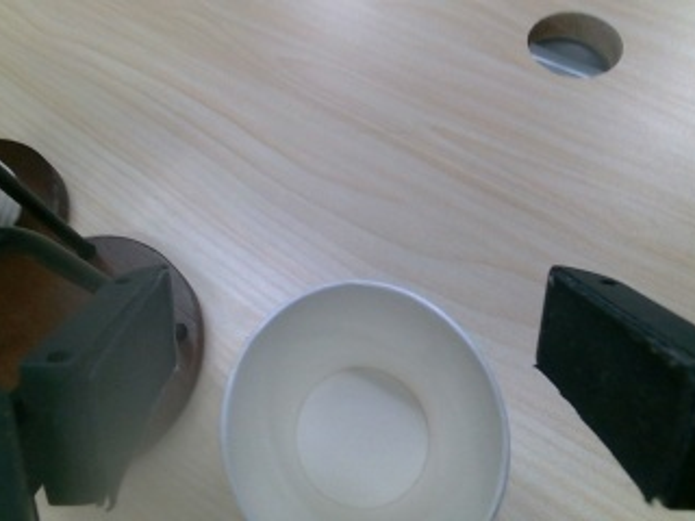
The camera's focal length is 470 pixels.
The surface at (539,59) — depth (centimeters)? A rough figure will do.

26 centimeters or so.

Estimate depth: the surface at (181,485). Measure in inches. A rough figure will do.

Around 7 inches.

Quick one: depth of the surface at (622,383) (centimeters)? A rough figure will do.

Roughly 8 centimeters from the viewpoint.

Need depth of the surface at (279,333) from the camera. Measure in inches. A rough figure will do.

5 inches.

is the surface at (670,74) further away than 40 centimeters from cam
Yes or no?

no

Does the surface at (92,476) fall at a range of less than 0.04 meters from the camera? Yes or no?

no

